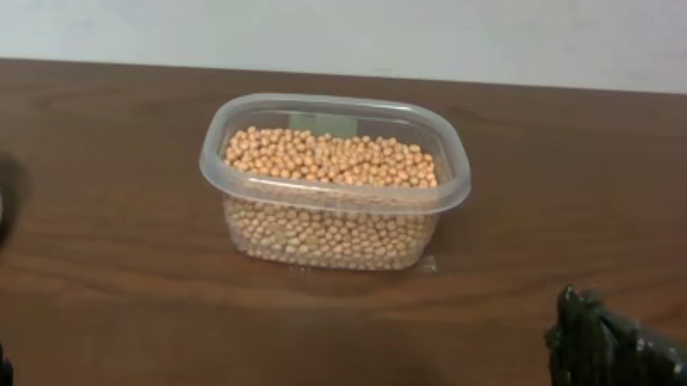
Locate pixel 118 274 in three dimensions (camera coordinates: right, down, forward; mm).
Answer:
(-138, 50, 325)

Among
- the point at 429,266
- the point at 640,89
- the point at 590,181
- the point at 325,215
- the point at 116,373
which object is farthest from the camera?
the point at 640,89

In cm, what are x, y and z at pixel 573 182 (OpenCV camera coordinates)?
(18.2, -0.9, 47.3)

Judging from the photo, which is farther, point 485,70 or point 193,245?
point 485,70

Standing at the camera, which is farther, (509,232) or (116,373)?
(509,232)

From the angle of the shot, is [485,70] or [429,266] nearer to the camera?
[429,266]

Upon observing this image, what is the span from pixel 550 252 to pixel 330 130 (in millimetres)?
168

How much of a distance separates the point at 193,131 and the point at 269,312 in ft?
0.722

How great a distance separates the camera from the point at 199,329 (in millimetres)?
302

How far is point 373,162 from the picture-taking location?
1.217ft

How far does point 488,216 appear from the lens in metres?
0.422

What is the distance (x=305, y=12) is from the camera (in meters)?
0.563

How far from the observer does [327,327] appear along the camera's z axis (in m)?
0.316

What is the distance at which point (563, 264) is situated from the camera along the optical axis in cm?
38.6

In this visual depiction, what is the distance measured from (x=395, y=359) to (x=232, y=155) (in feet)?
0.507

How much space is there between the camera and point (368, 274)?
1.162 ft

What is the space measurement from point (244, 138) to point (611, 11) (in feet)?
1.401

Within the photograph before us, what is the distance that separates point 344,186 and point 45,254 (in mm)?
197

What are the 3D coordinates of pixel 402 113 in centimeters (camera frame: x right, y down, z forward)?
(3.9, -5.6, 38.9)

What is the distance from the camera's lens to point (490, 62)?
0.609 meters

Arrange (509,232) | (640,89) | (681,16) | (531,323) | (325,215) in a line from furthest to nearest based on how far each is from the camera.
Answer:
1. (640,89)
2. (681,16)
3. (509,232)
4. (531,323)
5. (325,215)

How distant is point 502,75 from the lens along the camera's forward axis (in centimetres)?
61.9

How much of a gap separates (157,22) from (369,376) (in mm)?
434
